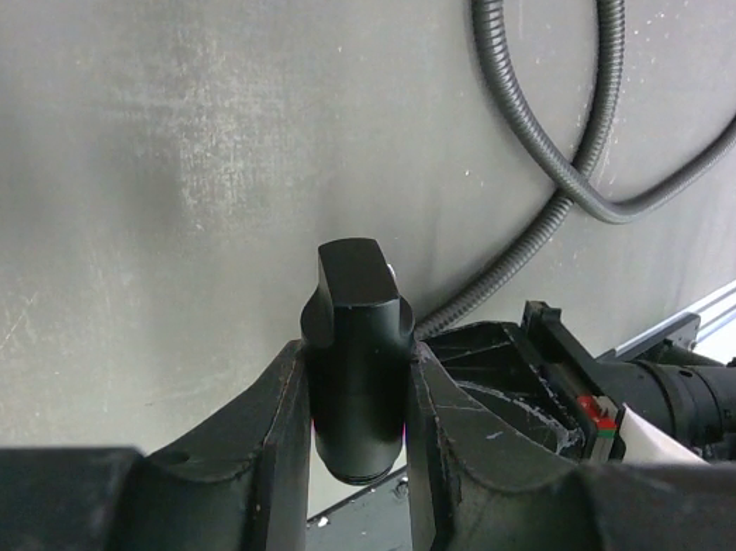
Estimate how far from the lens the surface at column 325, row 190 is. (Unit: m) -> Its depth is about 0.252 m.
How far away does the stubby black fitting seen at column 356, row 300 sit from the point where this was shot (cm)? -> Somewhere near 10.7 cm.
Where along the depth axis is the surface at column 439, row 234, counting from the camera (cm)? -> About 31.2 cm from the camera.
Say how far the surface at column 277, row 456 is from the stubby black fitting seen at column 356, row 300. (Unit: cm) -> They're about 3.6 cm apart.
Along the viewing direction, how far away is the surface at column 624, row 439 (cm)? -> Approximately 20.6 cm.
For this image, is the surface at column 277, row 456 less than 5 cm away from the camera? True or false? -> False
